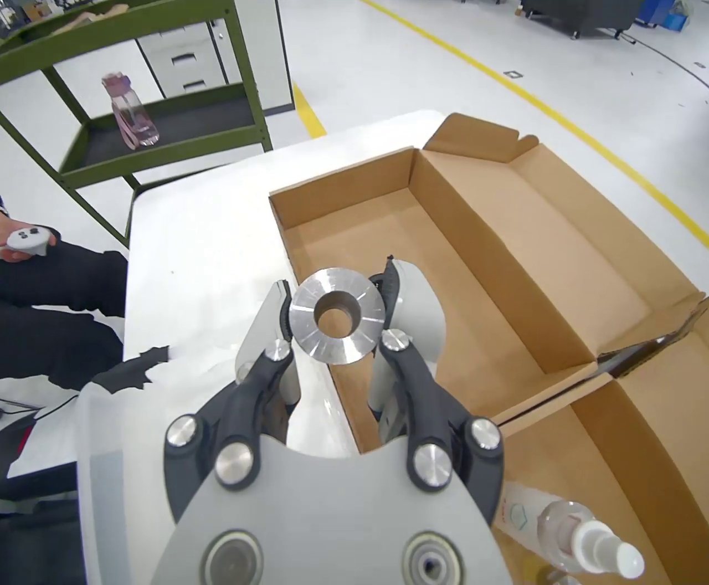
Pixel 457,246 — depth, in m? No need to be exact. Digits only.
0.33

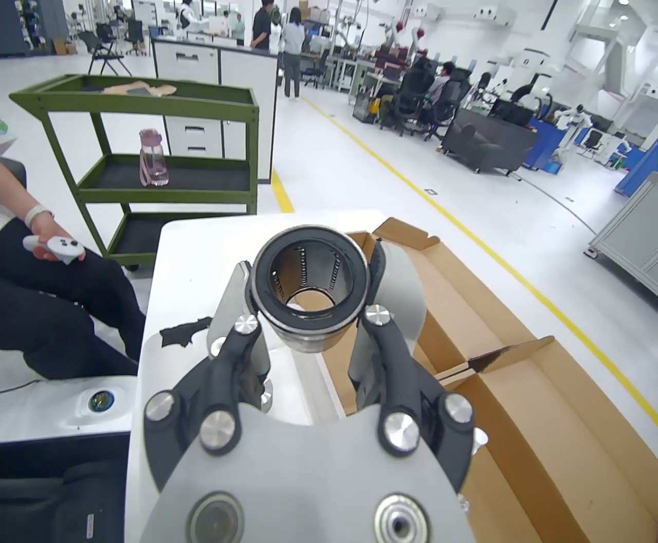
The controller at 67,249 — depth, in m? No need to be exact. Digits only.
0.52

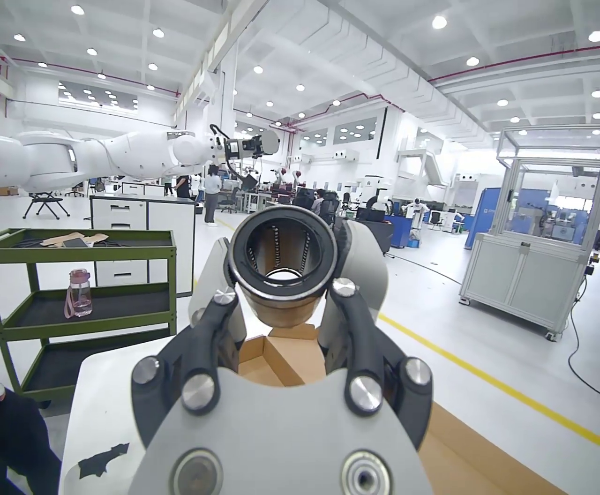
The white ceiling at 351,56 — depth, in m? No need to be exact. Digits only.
3.71

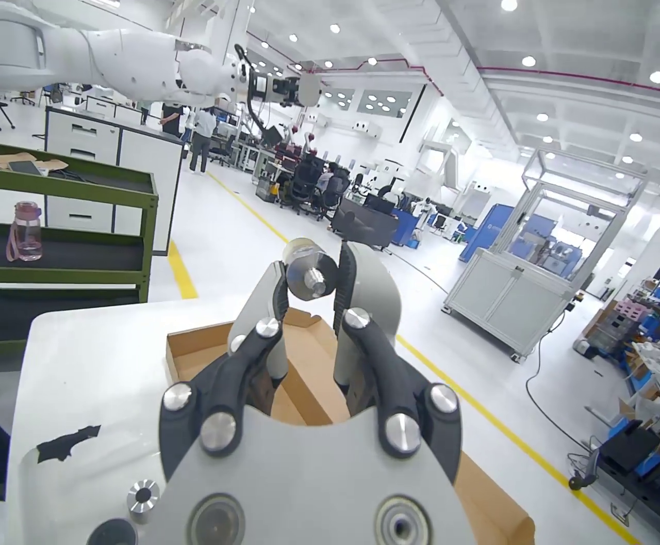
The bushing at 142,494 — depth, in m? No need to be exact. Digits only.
0.29

